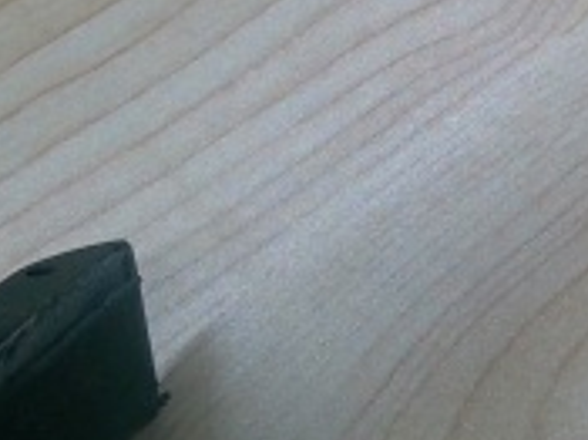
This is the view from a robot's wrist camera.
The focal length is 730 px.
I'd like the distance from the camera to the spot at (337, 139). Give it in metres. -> 0.102 m
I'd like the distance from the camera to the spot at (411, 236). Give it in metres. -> 0.094 m
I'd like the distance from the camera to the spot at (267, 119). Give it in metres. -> 0.105 m
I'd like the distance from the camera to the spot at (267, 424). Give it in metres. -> 0.086 m
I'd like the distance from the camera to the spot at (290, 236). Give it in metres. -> 0.097 m
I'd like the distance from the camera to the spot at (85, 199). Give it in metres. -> 0.105 m
